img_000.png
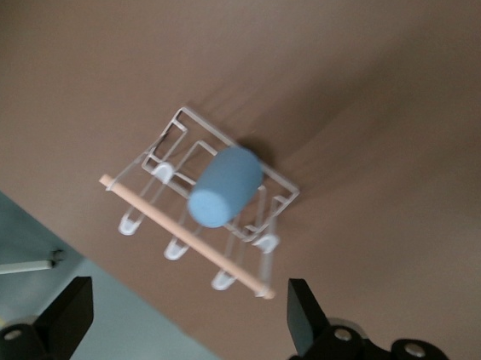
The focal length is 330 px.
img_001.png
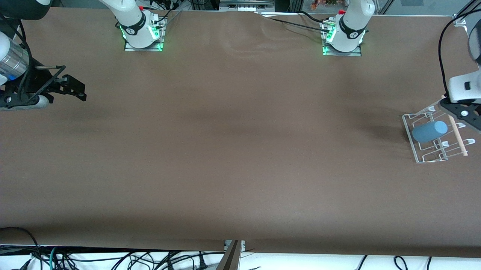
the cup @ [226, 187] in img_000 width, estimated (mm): 68
